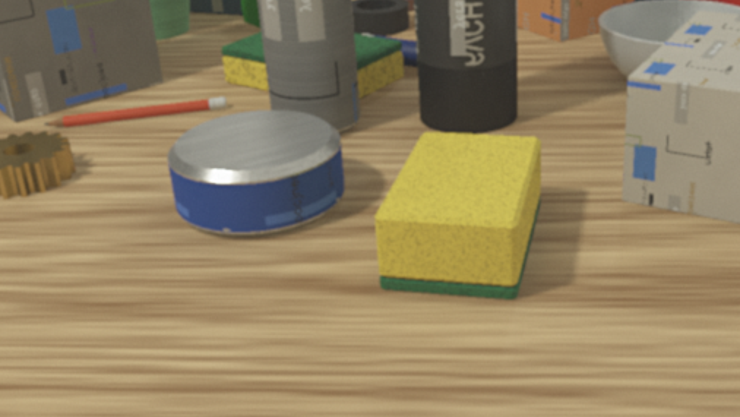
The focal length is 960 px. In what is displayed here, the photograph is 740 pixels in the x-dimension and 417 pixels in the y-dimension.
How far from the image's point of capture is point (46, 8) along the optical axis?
1.994 ft

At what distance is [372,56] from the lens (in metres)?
0.618

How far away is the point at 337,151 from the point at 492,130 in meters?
0.124

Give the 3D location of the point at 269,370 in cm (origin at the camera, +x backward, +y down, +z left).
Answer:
(-36.6, 6.1, 3.7)

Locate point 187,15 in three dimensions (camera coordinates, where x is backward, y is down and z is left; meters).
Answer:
(-0.781, -0.156, 0.146)

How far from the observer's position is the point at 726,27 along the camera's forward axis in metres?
0.495

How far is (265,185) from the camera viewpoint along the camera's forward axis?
446 millimetres

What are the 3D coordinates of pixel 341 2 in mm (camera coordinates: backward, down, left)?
(-535, -115, 16)

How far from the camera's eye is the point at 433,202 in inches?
15.75

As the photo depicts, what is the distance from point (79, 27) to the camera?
62.4cm

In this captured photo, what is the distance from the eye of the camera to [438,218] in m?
0.388

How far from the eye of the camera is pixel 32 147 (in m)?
0.541

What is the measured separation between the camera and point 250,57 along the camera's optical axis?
0.639 meters
